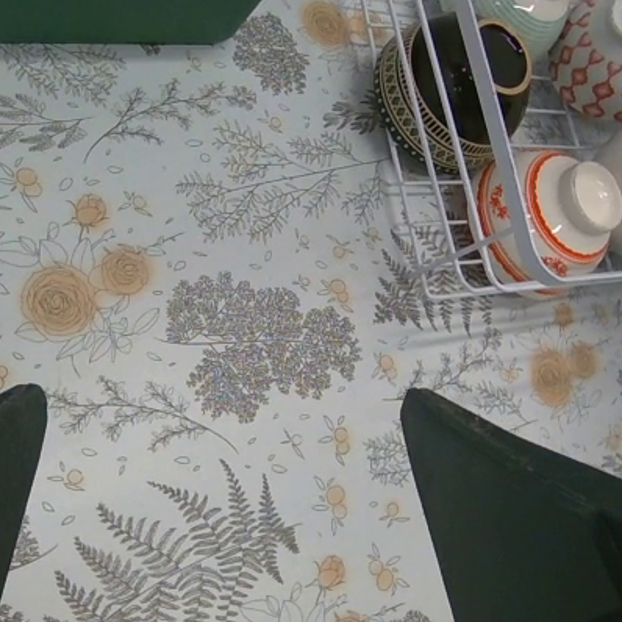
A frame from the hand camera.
- How distant is the dark bowl seen at column 510, row 61 from the gripper fingertips? Reply in plain English.
- The gap between the jaw tips and the dark bowl seen at column 510, row 61 is about 14.1 inches.
